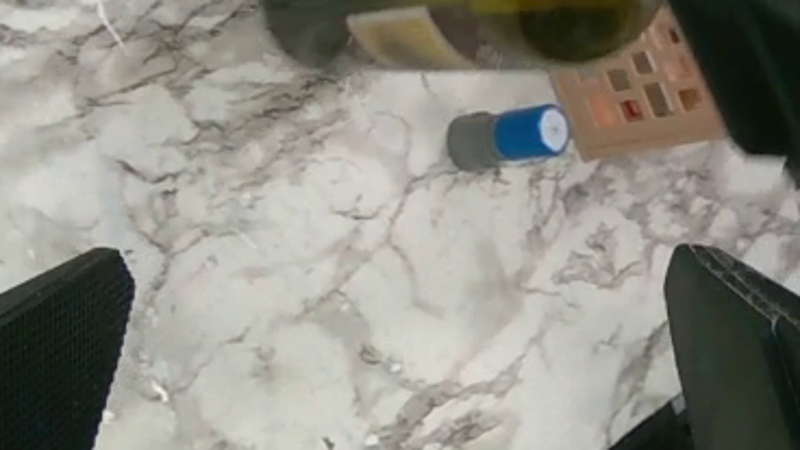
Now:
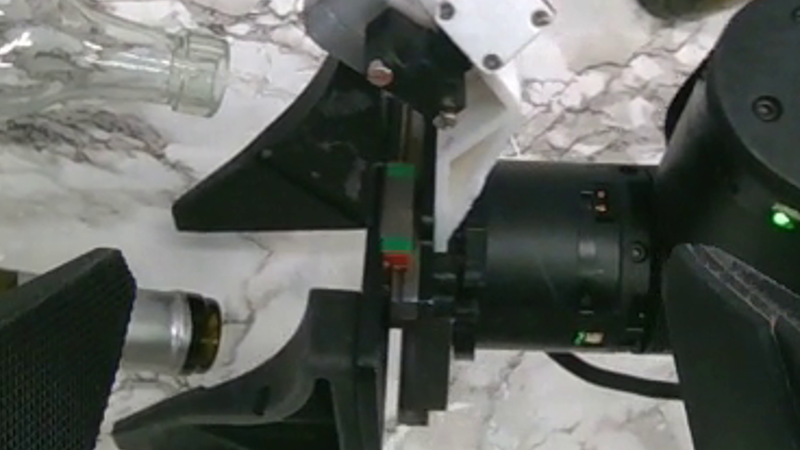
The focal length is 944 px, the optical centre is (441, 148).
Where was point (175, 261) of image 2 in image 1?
out of view
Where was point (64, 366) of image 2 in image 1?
on the gripper
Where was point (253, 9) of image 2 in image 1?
out of view
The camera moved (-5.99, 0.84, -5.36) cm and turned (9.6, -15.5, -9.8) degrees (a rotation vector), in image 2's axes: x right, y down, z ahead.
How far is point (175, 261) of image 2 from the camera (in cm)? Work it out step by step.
Same point in image 1: out of view, so can't triangulate
Estimated depth ≈ 38.1 cm
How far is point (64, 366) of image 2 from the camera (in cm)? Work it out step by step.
Same point in image 1: it moves with the camera, so can't triangulate
Estimated depth ≈ 12.3 cm
